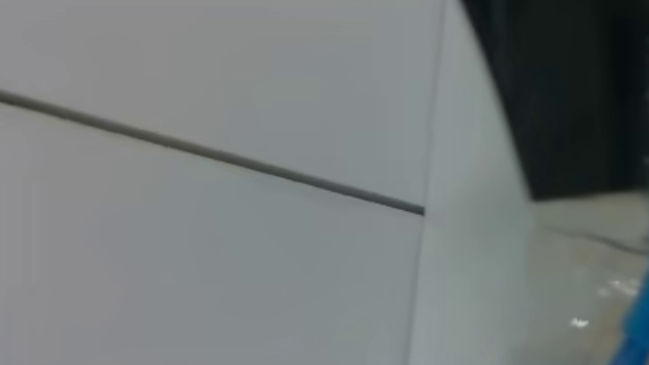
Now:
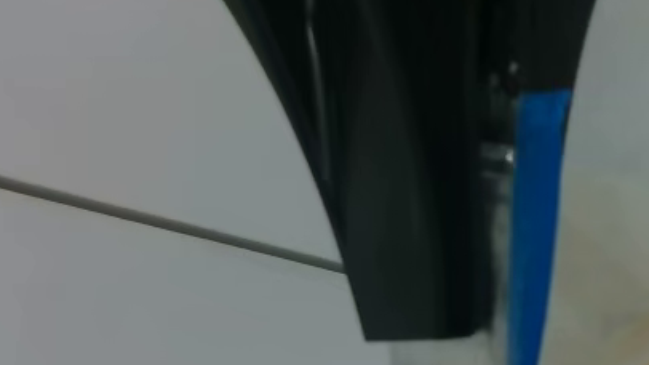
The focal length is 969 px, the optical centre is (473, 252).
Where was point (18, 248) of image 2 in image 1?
[72, 146]
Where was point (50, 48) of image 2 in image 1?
out of view
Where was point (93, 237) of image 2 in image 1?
[144, 134]
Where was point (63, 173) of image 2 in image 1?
[110, 71]
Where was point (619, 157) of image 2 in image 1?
out of view
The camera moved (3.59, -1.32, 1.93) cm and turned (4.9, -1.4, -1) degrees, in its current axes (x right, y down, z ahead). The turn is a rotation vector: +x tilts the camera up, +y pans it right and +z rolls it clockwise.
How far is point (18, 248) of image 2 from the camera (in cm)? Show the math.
In image 1: (72, 146)
Lens distortion: small
With the camera's turn undone = (72, 146) rotated by (-4.9, 1.4, 1) degrees = (103, 223)
Shift in x = 103 − 18 = 85 px
Pixels from centre = 103 − 473 = -370 px
Depth = (focal length × move right − pixels from centre × move ahead) ÷ shift = (969 × 3.59 − (-370) × 1.93) ÷ 85 = (3478.71 − (-714.1)) ÷ 85 = 4192.81 ÷ 85 = 49.3 cm
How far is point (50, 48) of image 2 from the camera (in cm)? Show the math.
In image 1: out of view, so can't triangulate
Depth ≈ 52.1 cm
